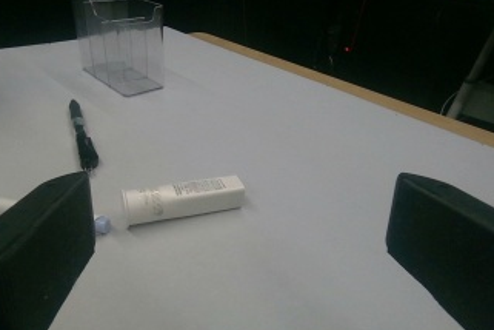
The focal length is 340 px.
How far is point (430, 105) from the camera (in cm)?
160.4
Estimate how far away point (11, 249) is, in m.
0.058
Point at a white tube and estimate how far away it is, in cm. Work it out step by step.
Location: (203, 196)
Endpoints: (125, 208), (244, 188)
Apparent size = √((244 − 125)² + (208 − 188)²) = 121 px
Actual size ≈ 8.6 cm
Distance = focal length × actual size / apparent size = 340 × 8.6 / 121 = 24.2 cm
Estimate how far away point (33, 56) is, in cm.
51.5
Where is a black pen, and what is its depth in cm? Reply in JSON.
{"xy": [88, 153], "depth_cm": 29.1}
